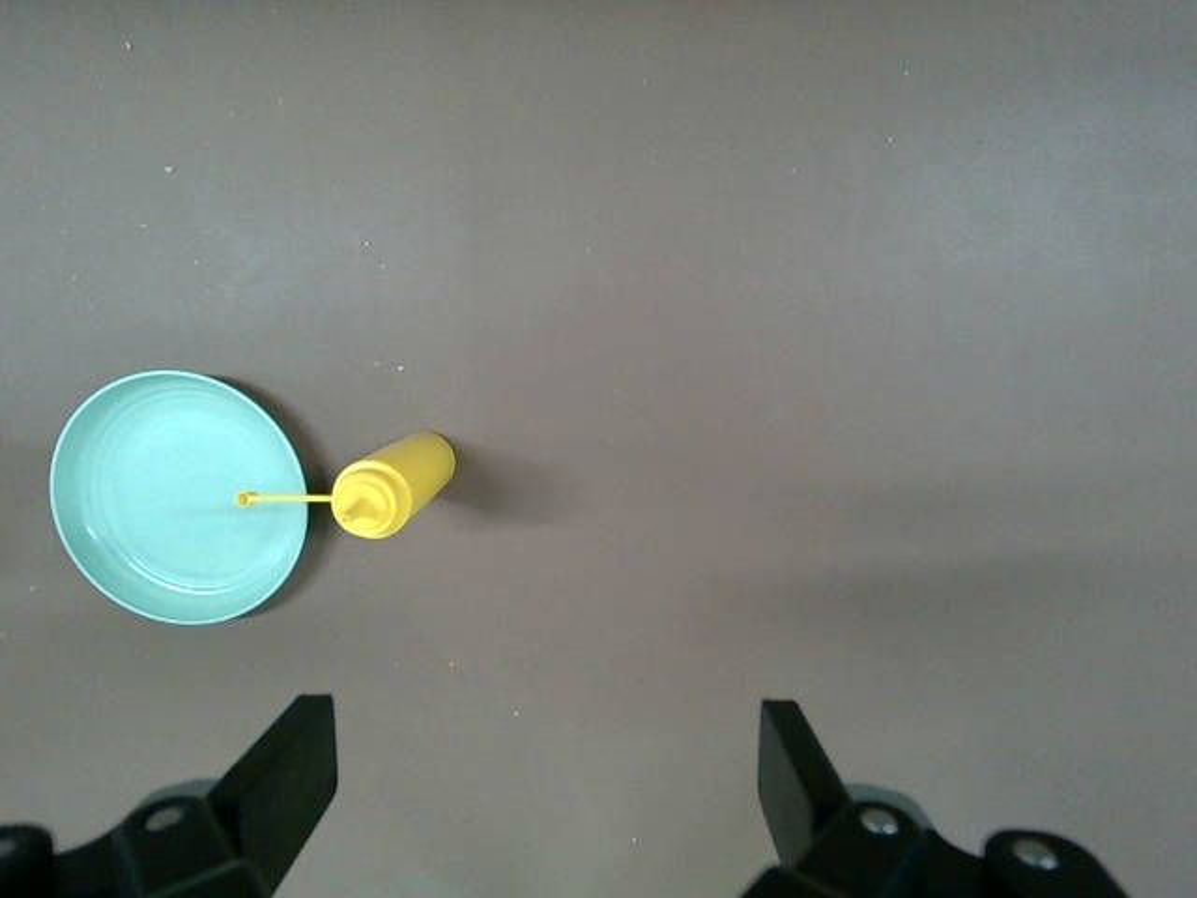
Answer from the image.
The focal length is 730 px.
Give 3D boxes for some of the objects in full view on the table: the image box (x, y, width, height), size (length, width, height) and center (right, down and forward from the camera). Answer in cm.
- yellow squeeze bottle: [331, 432, 125, 107]; [4.7, 4.4, 15.2]; [-12.8, 1.7, 49.1] cm
- turquoise plate: [50, 370, 257, 255]; [19.1, 19.0, 2.0]; [-32.4, 3.9, 56.5] cm

